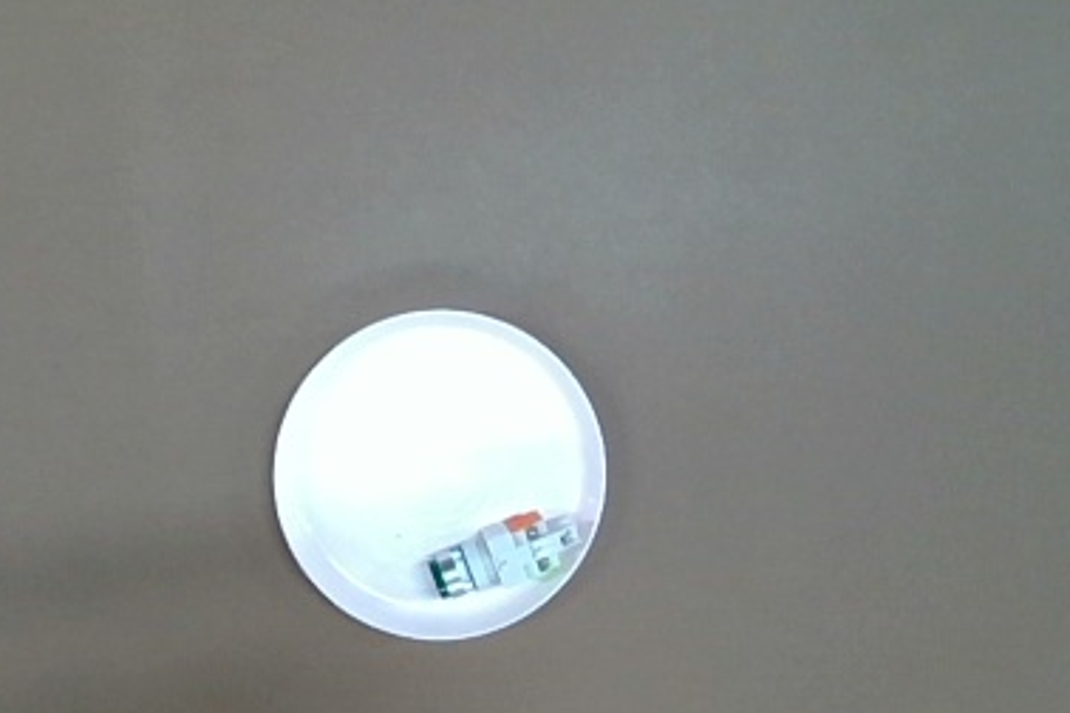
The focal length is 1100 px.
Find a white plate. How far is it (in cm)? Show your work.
Position in the image: (440, 422)
Edge pixels: (275, 475), (604, 475)
Span in the image = 604 - 275 = 329 px
Actual span ~ 18.4 cm
Depth = focal length * actual span / span in the image = 1100 * 18.4 / 329 = 61.5 cm
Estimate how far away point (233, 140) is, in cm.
60.2
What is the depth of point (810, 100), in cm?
59.5
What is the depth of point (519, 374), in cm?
61.5
